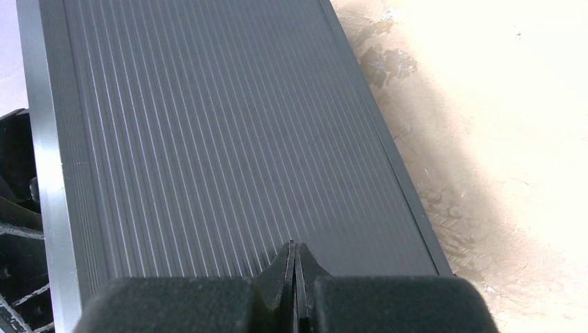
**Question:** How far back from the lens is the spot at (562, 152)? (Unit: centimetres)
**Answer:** roughly 22.0 centimetres

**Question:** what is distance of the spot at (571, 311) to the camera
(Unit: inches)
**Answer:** roughly 8.5 inches

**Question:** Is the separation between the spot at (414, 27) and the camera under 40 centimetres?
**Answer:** yes

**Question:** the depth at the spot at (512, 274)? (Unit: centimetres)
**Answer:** roughly 23.6 centimetres

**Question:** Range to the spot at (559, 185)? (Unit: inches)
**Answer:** roughly 8.7 inches

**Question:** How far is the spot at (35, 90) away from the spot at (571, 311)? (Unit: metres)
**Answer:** roughly 0.357 metres

